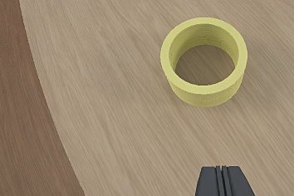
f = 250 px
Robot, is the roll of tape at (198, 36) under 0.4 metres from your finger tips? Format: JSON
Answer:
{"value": true}
